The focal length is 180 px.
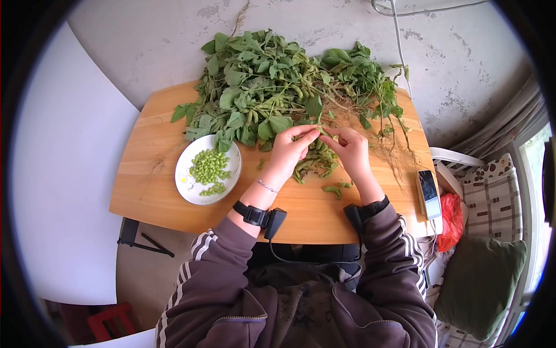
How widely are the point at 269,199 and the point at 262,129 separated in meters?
0.201

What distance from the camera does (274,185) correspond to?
368mm

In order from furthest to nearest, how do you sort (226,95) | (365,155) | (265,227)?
(226,95) → (265,227) → (365,155)

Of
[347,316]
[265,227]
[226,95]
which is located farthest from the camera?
[226,95]

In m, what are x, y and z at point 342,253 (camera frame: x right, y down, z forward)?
(0.186, 0.234, 0.531)

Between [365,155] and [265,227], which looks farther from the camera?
[265,227]

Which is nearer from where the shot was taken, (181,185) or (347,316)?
(347,316)

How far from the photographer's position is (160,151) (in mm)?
489

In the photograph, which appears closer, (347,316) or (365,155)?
(347,316)

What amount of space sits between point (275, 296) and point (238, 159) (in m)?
0.335

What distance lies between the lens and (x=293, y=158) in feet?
1.206

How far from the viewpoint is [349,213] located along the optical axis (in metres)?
0.377

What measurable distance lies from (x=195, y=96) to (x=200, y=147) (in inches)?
10.55

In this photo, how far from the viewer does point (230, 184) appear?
43.9 centimetres

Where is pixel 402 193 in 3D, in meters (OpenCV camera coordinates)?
(0.331, 0.031, 0.426)

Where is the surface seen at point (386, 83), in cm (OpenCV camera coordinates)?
(32.9, -31.9, 44.3)

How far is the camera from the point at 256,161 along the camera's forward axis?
0.473m

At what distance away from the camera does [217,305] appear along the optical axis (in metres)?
0.215

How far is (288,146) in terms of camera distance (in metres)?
0.366

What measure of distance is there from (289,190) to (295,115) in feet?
0.746

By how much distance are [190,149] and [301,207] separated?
35.2 cm

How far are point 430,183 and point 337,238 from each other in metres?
0.337

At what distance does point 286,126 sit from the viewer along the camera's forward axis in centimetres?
45.6
